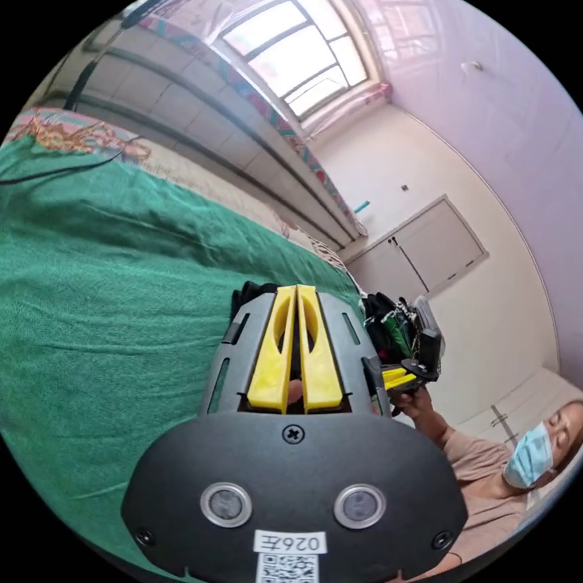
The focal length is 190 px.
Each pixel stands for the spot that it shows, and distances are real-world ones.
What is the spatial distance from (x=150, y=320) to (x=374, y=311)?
3.284ft

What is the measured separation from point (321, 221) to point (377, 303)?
4.374 ft

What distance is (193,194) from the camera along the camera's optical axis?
1.291 feet

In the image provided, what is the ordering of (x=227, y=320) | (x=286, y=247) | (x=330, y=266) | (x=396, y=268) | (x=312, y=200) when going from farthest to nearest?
1. (x=396, y=268)
2. (x=312, y=200)
3. (x=330, y=266)
4. (x=286, y=247)
5. (x=227, y=320)

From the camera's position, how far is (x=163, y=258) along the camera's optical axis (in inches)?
10.77

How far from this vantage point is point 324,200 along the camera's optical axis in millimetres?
1703

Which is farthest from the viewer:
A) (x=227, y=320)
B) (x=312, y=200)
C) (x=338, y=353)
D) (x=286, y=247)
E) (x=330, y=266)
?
(x=312, y=200)

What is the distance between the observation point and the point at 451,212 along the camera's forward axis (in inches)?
78.30

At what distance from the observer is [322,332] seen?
89mm

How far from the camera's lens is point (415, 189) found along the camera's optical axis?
89.94 inches

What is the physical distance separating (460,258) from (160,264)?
303.7 cm

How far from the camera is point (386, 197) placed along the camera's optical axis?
8.241 ft

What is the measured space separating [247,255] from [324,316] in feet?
1.275

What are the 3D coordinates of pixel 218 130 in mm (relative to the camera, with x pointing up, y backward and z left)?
(877, -759, 412)

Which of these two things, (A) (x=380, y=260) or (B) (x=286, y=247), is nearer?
(B) (x=286, y=247)

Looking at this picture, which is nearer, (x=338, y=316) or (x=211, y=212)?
(x=338, y=316)

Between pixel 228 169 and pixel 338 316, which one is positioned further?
pixel 228 169

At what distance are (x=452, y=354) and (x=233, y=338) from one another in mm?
2957

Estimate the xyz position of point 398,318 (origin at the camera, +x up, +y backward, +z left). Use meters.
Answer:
(-0.139, -0.873, -0.555)

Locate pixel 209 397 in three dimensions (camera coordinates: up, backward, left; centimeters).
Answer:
(-4.2, -6.4, 3.3)

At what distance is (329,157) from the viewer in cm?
306.9

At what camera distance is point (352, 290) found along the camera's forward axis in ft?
3.770

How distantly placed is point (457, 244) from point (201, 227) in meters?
2.993
